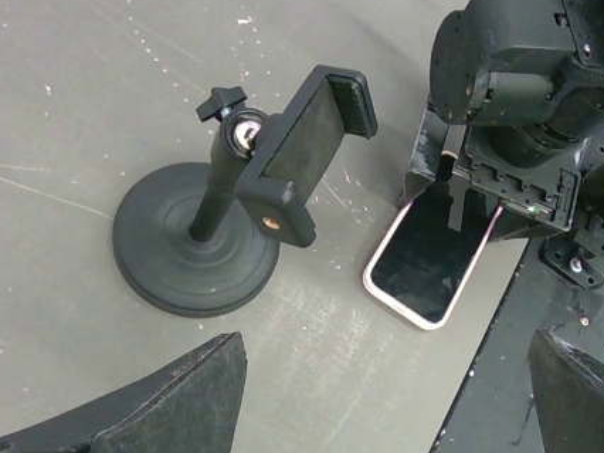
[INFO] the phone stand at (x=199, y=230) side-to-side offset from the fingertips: 122 millimetres left.
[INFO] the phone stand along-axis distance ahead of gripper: 172 millimetres.
